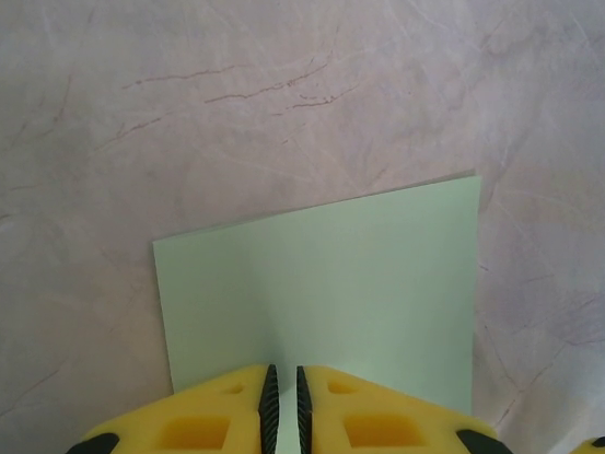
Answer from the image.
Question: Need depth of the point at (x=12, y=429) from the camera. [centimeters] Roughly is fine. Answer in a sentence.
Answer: Looking through the camera, the point at (x=12, y=429) is about 7 cm away.

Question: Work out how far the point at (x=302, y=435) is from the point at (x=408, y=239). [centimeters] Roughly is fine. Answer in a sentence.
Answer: The 3D distance between the point at (x=302, y=435) and the point at (x=408, y=239) comes to 5 cm.

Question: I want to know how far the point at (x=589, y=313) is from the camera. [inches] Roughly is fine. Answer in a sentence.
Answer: From the viewpoint of this photo, the point at (x=589, y=313) is 7 in away.

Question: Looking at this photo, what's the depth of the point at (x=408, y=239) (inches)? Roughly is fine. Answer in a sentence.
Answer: Relative to the camera, the point at (x=408, y=239) sits at a depth of 4 in.

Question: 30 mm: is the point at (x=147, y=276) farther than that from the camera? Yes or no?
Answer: yes

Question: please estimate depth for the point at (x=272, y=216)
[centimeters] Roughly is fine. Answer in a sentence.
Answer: The point at (x=272, y=216) appears at a camera distance of 9 cm.

